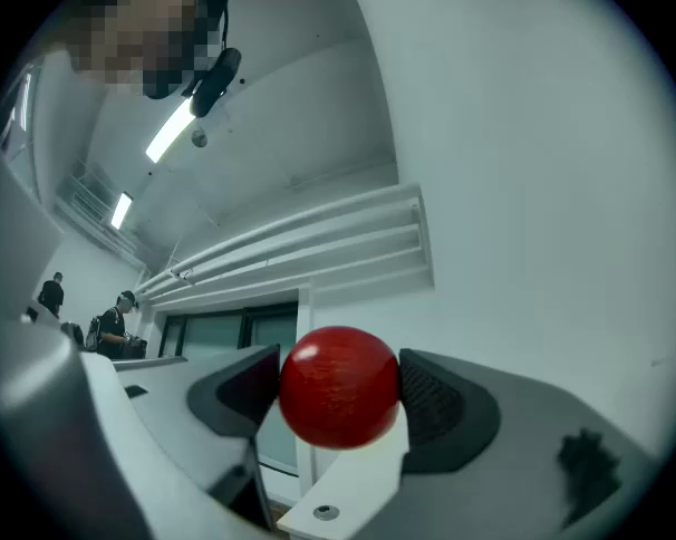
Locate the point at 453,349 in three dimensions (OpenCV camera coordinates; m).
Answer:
(0.695, 0.489, 0.853)

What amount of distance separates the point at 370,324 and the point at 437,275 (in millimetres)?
563

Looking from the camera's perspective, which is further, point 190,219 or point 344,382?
point 190,219

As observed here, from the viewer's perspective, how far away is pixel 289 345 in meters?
1.59

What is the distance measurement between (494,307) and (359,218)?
0.91 meters

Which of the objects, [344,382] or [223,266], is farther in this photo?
[223,266]

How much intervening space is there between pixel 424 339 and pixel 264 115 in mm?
2493

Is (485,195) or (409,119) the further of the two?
(409,119)

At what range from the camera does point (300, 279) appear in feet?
4.81

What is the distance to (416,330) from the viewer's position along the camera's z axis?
0.99 metres

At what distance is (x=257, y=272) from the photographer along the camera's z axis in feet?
5.40

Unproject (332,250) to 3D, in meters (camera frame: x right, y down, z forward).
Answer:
(-0.041, -0.158, 1.359)

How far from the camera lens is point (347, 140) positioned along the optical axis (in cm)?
159.1

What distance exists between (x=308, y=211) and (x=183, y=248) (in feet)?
11.03

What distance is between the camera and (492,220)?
37.6 centimetres

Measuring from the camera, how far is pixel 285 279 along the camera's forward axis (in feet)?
5.14

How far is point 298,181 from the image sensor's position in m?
2.02

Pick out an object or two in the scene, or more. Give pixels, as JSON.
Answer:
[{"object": "apple", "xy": [340, 386]}]
